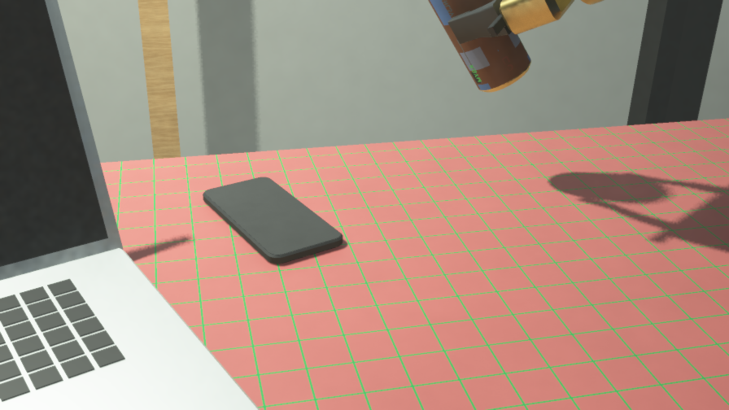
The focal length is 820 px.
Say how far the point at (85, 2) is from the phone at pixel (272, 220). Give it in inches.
79.7
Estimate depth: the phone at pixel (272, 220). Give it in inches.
27.1
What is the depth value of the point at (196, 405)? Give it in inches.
18.6
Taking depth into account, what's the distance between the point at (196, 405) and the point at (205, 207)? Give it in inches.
11.0
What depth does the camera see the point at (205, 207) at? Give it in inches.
28.5
